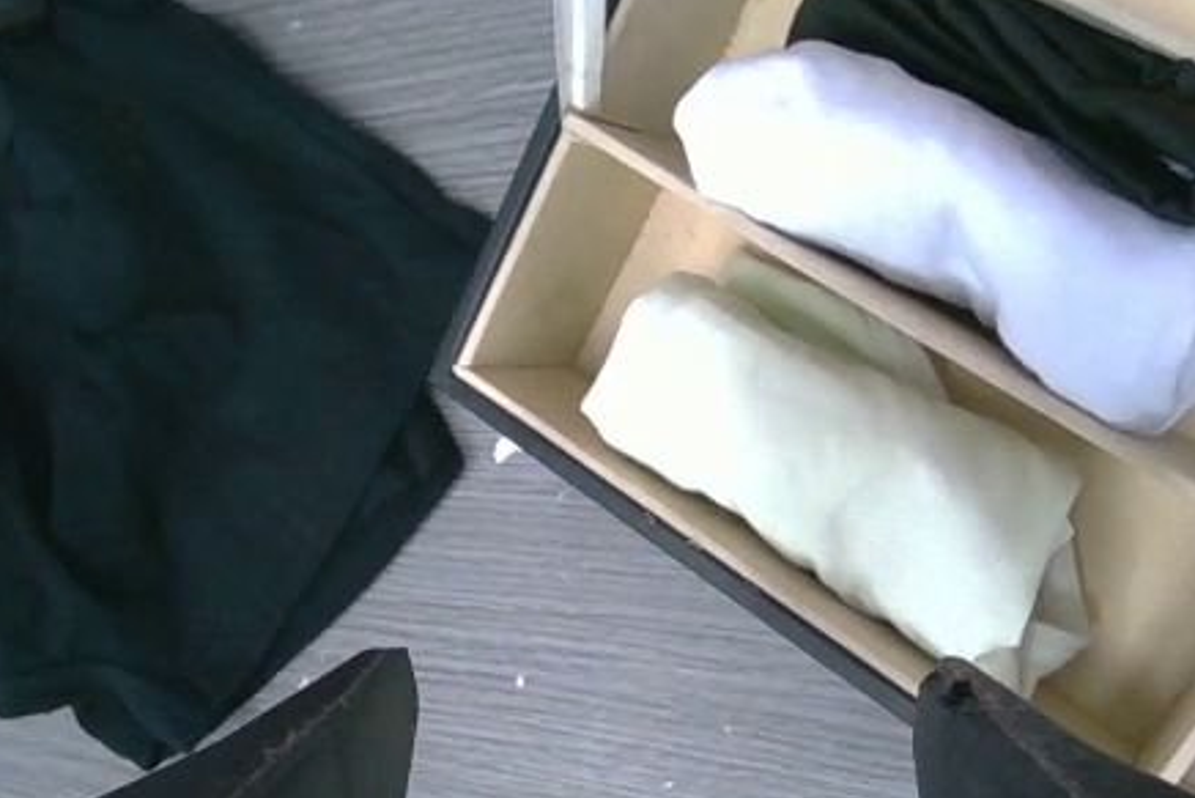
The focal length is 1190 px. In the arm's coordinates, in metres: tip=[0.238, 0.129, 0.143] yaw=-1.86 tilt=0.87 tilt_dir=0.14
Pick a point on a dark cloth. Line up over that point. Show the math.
Dark cloth: at (157, 264)
Where the gripper would land: (865, 585)
Error right in the picture ≈ -0.209 m
Error up in the picture ≈ 0.074 m
Picture right, in the arm's axes = (cos(yaw), sin(yaw)) = (cos(-1.86), sin(-1.86)) = (-0.285, -0.958)
Picture up, in the arm's axes = (-sin(yaw), cos(yaw)) = (0.958, -0.285)
Move = error right × picture right + error up × picture up = -0.209 × (-0.285, -0.958) + 0.074 × (0.958, -0.285) = (0.130, 0.179) m
New position = tip + move = (0.238, 0.129) + (0.130, 0.179) = (0.368, 0.308) m
Distance to move = √(0.130² + 0.179²) = 0.221 m
Already lined up (within 0.02 m)? 0.221 ≥ 0.02, so no
